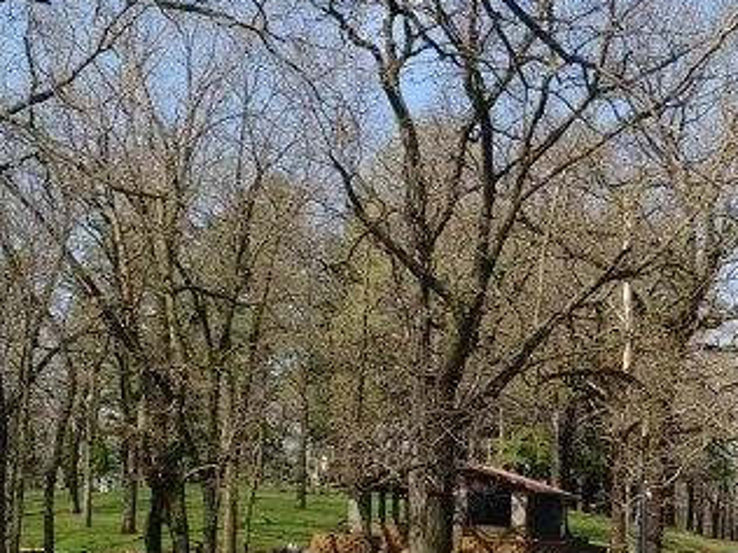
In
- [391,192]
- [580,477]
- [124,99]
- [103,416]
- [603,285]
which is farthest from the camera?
[580,477]

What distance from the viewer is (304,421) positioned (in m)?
49.2

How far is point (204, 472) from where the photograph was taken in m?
31.6

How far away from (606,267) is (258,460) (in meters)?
15.7

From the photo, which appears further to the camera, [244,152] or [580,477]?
[580,477]

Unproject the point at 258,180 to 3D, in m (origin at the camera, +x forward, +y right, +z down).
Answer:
(37.07, -2.33, -2.03)

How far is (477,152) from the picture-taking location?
29.3 metres

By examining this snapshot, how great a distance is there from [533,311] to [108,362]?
62.9 ft

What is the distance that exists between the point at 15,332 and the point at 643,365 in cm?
1430

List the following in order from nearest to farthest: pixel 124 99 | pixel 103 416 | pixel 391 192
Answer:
pixel 124 99
pixel 391 192
pixel 103 416

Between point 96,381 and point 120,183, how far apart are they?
37787 mm

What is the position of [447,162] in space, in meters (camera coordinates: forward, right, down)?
(27.62, 1.27, -1.83)

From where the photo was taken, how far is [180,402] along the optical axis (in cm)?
2652

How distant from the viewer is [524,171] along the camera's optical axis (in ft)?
82.6

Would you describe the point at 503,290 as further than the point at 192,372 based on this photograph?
Yes

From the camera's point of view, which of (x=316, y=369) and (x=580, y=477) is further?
(x=580, y=477)

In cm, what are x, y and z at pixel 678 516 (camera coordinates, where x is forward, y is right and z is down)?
(7826, 1421, 1104)

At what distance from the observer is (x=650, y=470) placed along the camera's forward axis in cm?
2958

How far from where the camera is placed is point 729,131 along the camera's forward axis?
24920 mm

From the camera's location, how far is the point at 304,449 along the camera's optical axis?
5254 centimetres

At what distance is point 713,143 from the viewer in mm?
26095

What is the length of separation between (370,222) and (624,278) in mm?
3950

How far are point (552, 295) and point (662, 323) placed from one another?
2.82 meters
